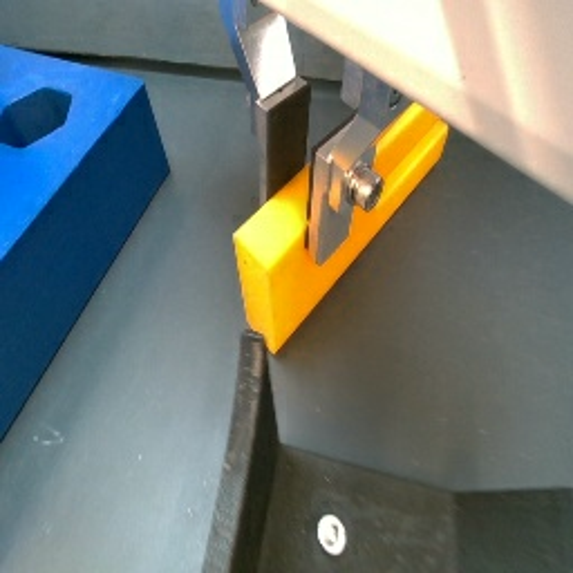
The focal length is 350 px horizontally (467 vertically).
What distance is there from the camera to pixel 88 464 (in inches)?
6.13

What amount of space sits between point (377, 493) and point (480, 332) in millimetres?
84

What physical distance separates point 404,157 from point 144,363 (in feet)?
0.542

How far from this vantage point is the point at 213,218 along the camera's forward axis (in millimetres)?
219

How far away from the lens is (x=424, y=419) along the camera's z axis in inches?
6.15

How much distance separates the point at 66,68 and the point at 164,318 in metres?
0.135

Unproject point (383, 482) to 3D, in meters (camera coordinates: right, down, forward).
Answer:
(0.041, 0.058, 0.139)

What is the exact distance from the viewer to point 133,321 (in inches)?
7.41

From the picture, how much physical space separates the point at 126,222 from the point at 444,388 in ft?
0.614

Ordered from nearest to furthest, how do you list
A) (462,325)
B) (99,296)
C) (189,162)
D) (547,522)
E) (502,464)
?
(547,522)
(502,464)
(462,325)
(99,296)
(189,162)

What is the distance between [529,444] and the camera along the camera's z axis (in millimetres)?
149

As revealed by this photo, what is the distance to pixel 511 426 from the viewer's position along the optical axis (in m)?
0.152

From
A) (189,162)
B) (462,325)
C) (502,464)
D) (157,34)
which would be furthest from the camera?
(157,34)

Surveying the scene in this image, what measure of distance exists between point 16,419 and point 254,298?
4.83 inches

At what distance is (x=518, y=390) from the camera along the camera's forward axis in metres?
0.159

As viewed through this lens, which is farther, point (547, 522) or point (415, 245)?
point (415, 245)

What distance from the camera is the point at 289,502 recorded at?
0.452 feet

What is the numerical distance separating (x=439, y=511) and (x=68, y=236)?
19.1cm

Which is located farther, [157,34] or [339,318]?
[157,34]

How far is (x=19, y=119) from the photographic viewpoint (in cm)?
20.4

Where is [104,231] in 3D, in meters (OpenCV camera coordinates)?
(-0.099, -0.024, 0.196)

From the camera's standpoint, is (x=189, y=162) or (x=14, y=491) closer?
(x=14, y=491)

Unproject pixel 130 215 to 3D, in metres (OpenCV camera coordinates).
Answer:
(-0.091, -0.033, 0.213)
